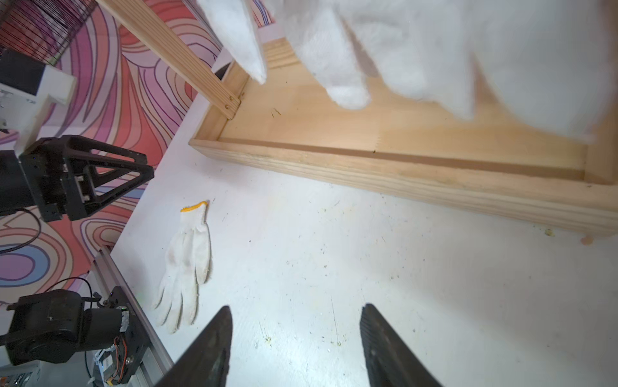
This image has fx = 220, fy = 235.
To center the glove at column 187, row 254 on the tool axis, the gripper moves 206 mm to the left and 184 mm down.
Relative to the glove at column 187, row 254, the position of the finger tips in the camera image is lower.
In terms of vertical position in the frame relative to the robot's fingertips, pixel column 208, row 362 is further down.
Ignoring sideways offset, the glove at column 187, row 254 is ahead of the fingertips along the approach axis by 244 mm.
